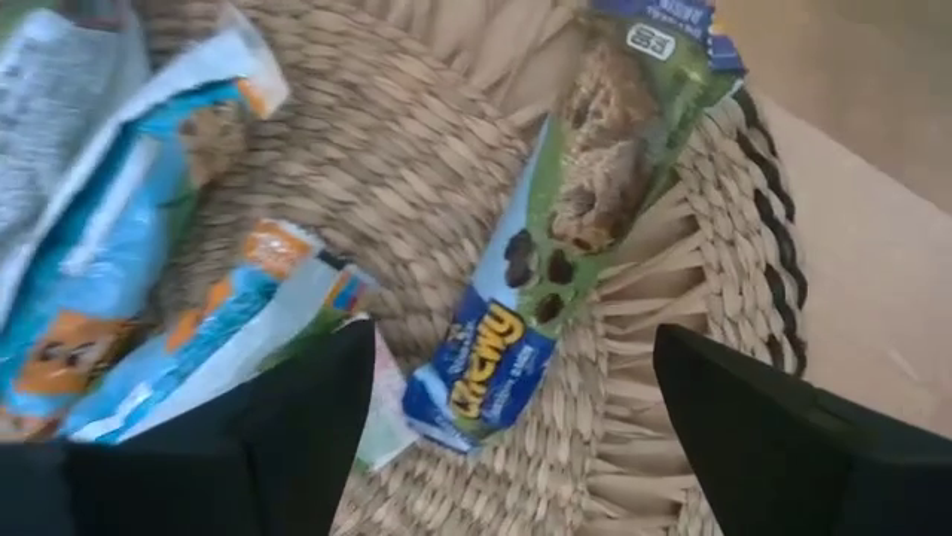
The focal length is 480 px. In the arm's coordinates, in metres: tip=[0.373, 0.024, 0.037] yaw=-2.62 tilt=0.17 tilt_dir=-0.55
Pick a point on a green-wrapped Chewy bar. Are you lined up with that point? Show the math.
Green-wrapped Chewy bar: pixel (573, 244)
Spot straight below the gripper: (520, 320)
Error right in the image ~ 0.013 m
Error up in the image ~ 0.020 m
Image right, in the arm's axes = (cos(yaw), sin(yaw)) = (cos(-2.62), sin(-2.62)) = (-0.867, -0.498)
Image up, in the arm's axes = (-sin(yaw), cos(yaw)) = (0.498, -0.867)
Move = error right * image right + error up * image up = 0.013 * (-0.867, -0.498) + 0.020 * (0.498, -0.867) = (-0.001, -0.024) m
New position = tip + move = (0.373, 0.024) + (-0.001, -0.024) = (0.372, 0.000) m
Distance to move = sqrt((-0.001)**2 + (-0.024)**2) = 0.024 m
Lined up (within 0.02 m)? 0.024 >= 0.02, so no
